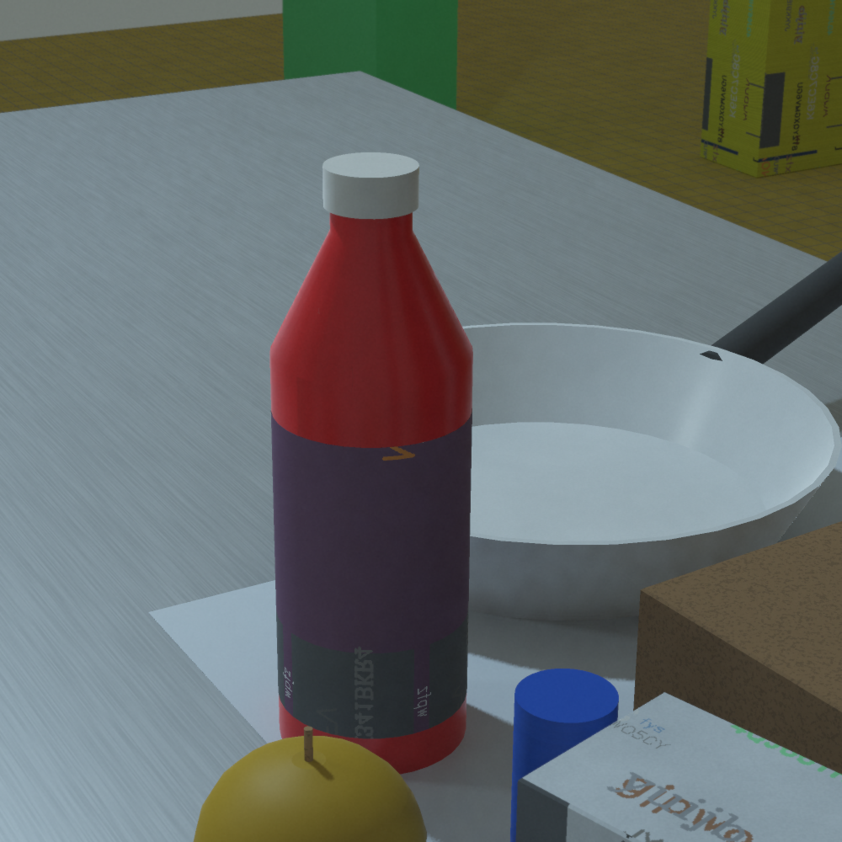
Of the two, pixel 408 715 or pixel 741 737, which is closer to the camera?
pixel 741 737

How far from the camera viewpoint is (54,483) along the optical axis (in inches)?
33.37

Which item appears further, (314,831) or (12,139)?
(12,139)

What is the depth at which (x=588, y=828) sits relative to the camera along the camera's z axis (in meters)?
0.466

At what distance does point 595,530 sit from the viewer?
79.7 cm

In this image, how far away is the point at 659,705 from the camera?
1.683 ft

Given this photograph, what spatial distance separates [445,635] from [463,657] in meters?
0.020

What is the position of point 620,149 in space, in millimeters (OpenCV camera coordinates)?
(434, -589, 4083)

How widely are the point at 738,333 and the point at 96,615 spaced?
0.341 m

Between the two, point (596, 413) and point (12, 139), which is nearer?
point (596, 413)

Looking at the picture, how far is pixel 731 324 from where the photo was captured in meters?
1.047

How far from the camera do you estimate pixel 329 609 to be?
2.006 feet

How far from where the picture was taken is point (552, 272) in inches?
44.46

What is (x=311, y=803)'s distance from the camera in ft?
1.697

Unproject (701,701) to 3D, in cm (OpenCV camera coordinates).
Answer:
(9.1, 9.1, 61.3)

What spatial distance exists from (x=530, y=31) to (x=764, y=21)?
1579 millimetres

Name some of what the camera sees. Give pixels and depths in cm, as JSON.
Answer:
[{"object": "pan", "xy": [636, 455], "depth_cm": 87.1}]

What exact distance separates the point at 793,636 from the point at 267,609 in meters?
0.229
